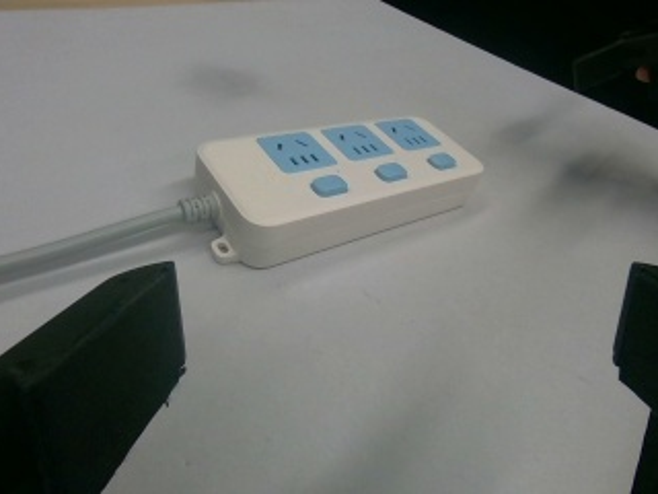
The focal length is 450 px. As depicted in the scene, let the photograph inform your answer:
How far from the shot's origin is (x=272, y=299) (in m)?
0.206

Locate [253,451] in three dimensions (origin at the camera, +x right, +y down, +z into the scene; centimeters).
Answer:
(-2.6, 7.1, 15.6)

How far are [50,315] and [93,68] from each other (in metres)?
0.221

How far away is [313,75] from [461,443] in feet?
1.079

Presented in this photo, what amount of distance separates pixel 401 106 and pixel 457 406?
0.281 meters

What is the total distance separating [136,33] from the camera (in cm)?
38.4

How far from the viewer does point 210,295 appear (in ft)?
0.660

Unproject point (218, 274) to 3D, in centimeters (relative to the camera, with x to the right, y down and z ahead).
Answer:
(-5.1, 1.3, 21.0)

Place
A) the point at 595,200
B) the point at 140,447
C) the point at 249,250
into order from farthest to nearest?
the point at 595,200
the point at 249,250
the point at 140,447

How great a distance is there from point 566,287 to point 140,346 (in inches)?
9.72

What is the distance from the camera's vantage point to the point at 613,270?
0.276m

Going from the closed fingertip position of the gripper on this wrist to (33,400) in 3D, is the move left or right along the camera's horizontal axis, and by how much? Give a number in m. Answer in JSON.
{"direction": "left", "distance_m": 0.052}

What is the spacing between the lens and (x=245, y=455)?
154 mm

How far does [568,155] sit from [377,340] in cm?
30.0

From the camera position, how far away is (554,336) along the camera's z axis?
8.75 inches

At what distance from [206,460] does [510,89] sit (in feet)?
1.565

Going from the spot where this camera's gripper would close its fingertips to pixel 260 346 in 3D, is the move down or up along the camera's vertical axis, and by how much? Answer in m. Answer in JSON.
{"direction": "down", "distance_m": 0.034}

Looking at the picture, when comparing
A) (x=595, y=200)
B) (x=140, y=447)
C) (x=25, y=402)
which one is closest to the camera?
(x=25, y=402)

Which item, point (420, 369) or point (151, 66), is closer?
point (420, 369)

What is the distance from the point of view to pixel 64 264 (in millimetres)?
198

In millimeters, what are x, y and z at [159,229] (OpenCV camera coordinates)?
(-82, -8, 223)

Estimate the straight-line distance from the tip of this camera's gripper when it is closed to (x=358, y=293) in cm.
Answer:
10.7

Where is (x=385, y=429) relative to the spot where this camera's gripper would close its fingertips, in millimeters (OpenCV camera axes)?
(5, 62, 57)

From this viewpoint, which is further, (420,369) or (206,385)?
(420,369)

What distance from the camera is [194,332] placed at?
186 millimetres

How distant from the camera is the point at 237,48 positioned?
40.4 centimetres
